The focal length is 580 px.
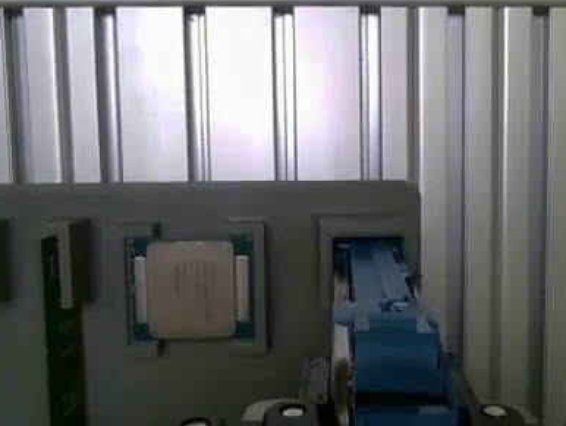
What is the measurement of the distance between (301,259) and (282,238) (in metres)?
0.012

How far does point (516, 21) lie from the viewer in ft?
0.840

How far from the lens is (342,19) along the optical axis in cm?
25.8

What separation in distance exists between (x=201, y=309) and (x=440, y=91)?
144 mm

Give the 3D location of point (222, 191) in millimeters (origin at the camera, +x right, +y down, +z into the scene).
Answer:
(-27, -10, 261)

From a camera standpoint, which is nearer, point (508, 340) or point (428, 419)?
point (428, 419)

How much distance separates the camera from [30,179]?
269mm

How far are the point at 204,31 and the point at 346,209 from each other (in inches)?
4.00

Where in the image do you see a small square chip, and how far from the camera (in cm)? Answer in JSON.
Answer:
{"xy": [192, 288], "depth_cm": 25.0}

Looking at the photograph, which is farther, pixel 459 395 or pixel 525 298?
pixel 525 298

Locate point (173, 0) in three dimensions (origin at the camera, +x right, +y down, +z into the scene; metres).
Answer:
(-0.048, -0.094, 0.258)

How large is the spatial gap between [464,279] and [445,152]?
0.061 meters

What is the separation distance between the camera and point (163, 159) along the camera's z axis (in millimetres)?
265

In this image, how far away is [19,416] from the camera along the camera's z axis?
0.273 m

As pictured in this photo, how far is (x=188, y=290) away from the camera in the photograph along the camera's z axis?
25.1 cm

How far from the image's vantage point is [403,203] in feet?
0.849

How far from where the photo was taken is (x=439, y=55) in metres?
0.259
